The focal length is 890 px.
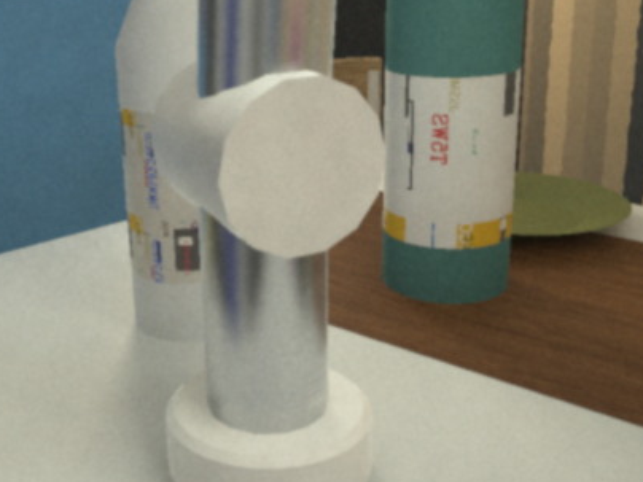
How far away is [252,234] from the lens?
0.356 meters

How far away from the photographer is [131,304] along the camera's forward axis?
626 mm

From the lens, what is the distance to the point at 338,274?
68.0cm

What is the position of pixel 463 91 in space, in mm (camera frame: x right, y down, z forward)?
(89, -95, 581)

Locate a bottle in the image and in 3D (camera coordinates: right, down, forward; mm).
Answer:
(452,78), at (82, -103, 578)

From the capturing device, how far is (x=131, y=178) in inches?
21.59

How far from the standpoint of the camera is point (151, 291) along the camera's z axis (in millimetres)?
566

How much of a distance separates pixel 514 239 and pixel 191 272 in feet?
0.983

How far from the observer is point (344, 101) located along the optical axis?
35.8 cm

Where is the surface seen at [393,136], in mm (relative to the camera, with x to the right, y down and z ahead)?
(48, -71, 615)

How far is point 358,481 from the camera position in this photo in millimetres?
420

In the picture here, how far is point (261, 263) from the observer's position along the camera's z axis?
38.0 centimetres
